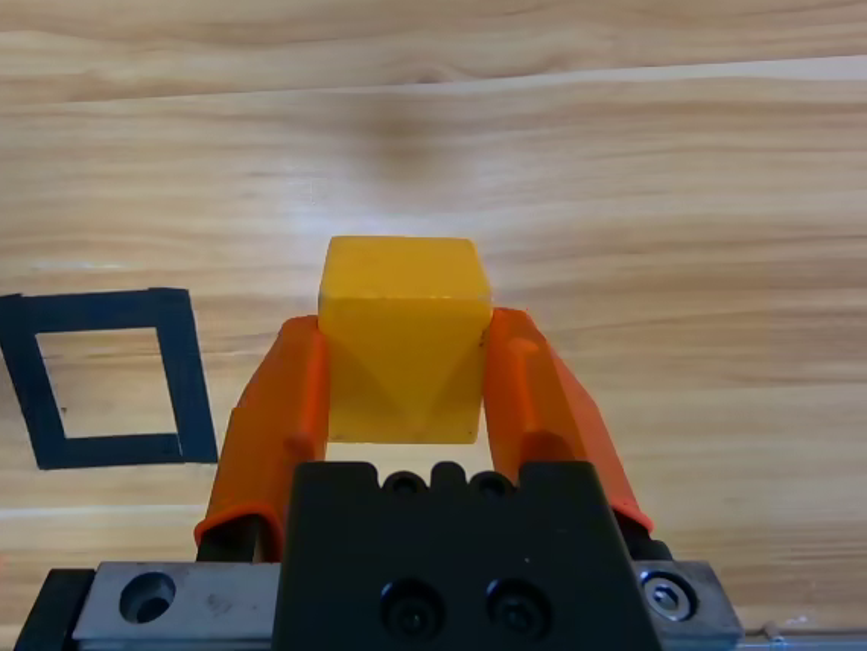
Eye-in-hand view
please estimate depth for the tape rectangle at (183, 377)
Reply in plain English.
Looking through the camera, the tape rectangle at (183, 377) is about 30.4 centimetres away.
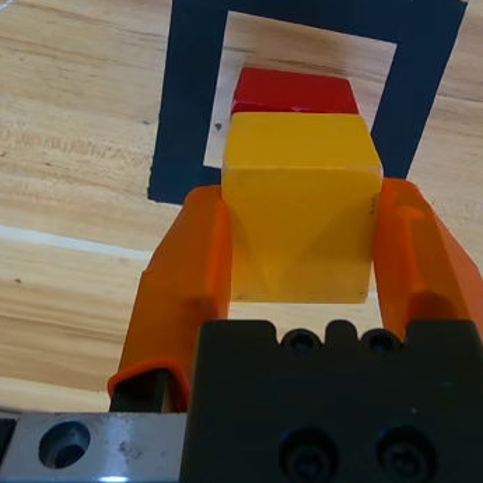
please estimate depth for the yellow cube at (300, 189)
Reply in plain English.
Looking through the camera, the yellow cube at (300, 189) is about 13.3 centimetres away.
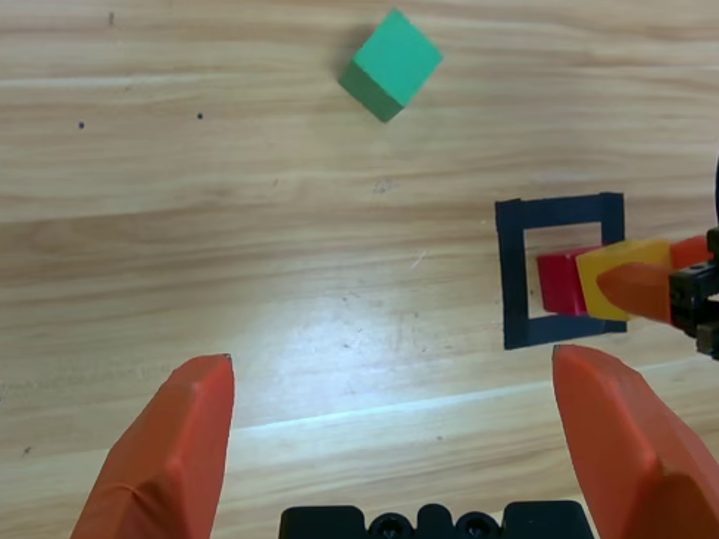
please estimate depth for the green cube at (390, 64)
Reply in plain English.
Looking through the camera, the green cube at (390, 64) is about 32.8 centimetres away.
